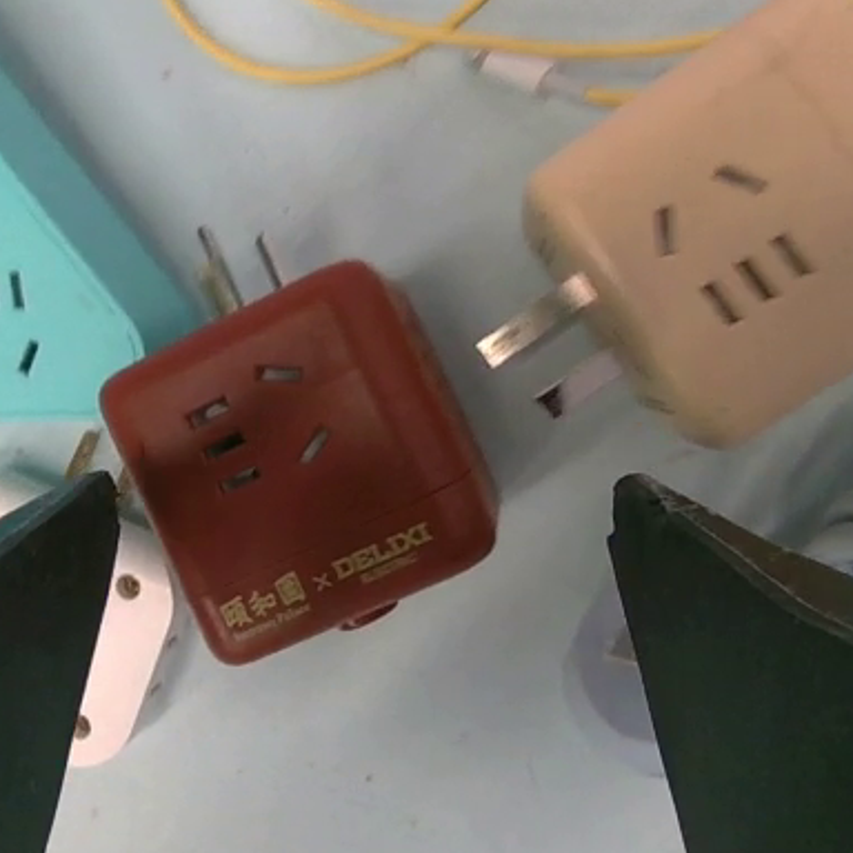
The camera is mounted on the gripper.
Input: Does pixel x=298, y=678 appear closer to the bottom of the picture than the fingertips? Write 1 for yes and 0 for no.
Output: 1.
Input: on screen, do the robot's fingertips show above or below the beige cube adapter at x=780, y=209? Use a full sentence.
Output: The robot's fingertips appear below the beige cube adapter at x=780, y=209 in the camera image.
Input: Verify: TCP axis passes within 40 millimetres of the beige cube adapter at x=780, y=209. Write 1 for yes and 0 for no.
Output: 0
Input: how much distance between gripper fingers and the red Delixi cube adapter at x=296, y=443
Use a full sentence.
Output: The gap from the gripper tips to the red Delixi cube adapter at x=296, y=443 is around 14 millimetres.
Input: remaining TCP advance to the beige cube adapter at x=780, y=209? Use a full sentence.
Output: Counting only the direction the gripper points, the beige cube adapter at x=780, y=209 is ahead of the jaw tips by 25 millimetres.
